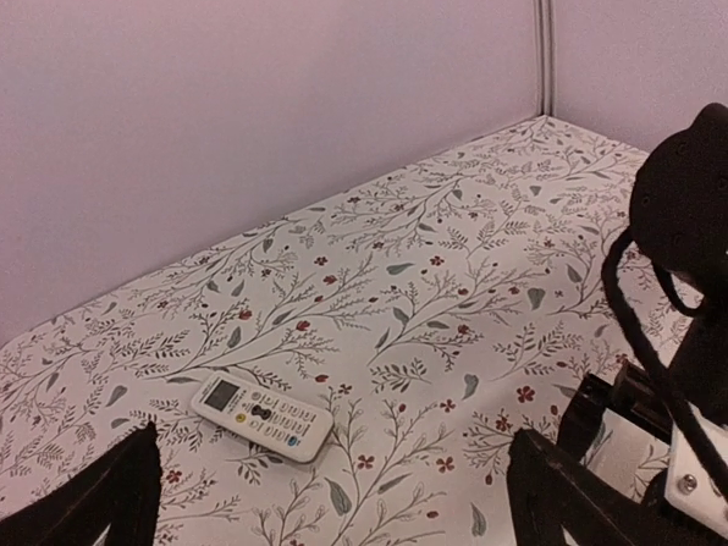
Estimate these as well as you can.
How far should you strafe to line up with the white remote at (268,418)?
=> About 2.2 inches to the left, I think.
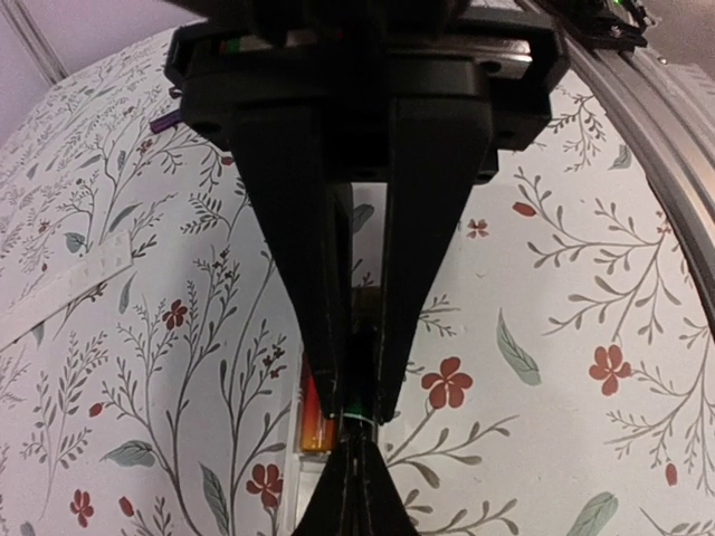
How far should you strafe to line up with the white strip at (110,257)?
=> About 5.6 inches to the left, I think.
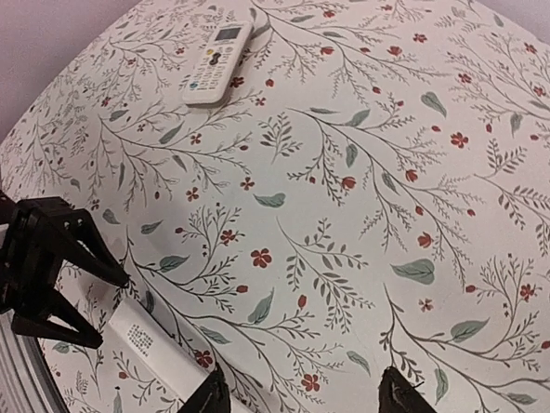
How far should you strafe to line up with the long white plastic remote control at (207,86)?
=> About 3.7 inches to the left, I think.
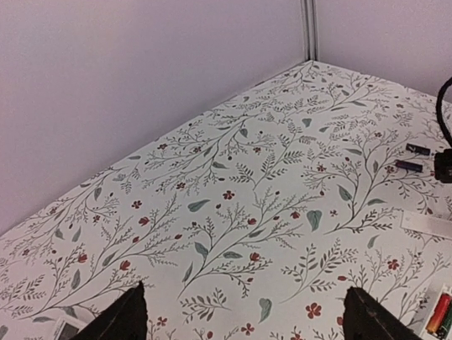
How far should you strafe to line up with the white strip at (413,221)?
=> About 8.4 inches to the right, I think.
